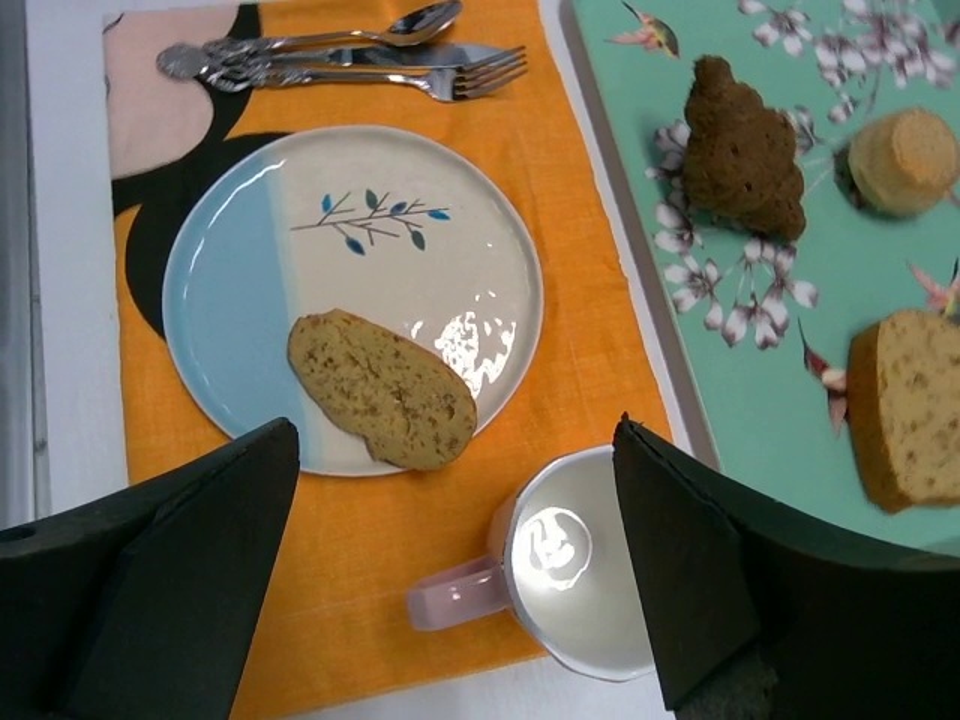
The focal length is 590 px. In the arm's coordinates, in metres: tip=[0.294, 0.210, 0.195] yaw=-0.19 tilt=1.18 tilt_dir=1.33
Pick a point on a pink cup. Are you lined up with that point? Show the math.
Pink cup: at (555, 566)
Going straight down, the gripper lands at: (429, 492)
Offset right in the image ~ 0.066 m
Offset up in the image ~ -0.037 m
Image right, in the arm's axes = (cos(yaw), sin(yaw)) = (cos(-0.19), sin(-0.19)) = (0.982, -0.189)
Image up, in the arm's axes = (-sin(yaw), cos(yaw)) = (0.189, 0.982)
Move = offset right * image right + offset up * image up = 0.066 * (0.982, -0.189) + (-0.037) * (0.189, 0.982) = (0.058, -0.049) m
New position = tip + move = (0.294, 0.210) + (0.058, -0.049) = (0.352, 0.161) m
Length of the move = sqrt(0.058**2 + (-0.049)**2) = 0.076 m
Lined up (within 0.02 m)? 0.076 >= 0.02, so no
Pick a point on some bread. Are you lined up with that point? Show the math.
Bread: at (381, 389)
Going straight down, the gripper lands at: (429, 492)
Offset right in the image ~ -0.027 m
Offset up in the image ~ 0.049 m
Image right, in the arm's axes = (cos(yaw), sin(yaw)) = (cos(-0.19), sin(-0.19)) = (0.982, -0.189)
Image up, in the arm's axes = (-sin(yaw), cos(yaw)) = (0.189, 0.982)
Move = offset right * image right + offset up * image up = -0.027 * (0.982, -0.189) + 0.049 * (0.189, 0.982) = (-0.017, 0.053) m
New position = tip + move = (0.294, 0.210) + (-0.017, 0.053) = (0.277, 0.263) m
Length of the move = sqrt((-0.017)**2 + 0.053**2) = 0.056 m
Lined up (within 0.02 m)? 0.056 >= 0.02, so no
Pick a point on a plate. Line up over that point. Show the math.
Plate: at (368, 221)
Going straight down, the gripper lands at: (429, 492)
Offset right in the image ~ -0.041 m
Offset up in the image ~ 0.157 m
Image right, in the arm's axes = (cos(yaw), sin(yaw)) = (cos(-0.19), sin(-0.19)) = (0.982, -0.189)
Image up, in the arm's axes = (-sin(yaw), cos(yaw)) = (0.189, 0.982)
Move = offset right * image right + offset up * image up = -0.041 * (0.982, -0.189) + 0.157 * (0.189, 0.982) = (-0.011, 0.162) m
New position = tip + move = (0.294, 0.210) + (-0.011, 0.162) = (0.283, 0.372) m
Length of the move = sqrt((-0.011)**2 + 0.162**2) = 0.162 m
Lined up to begin with (within 0.02 m)? 0.162 >= 0.02, so no
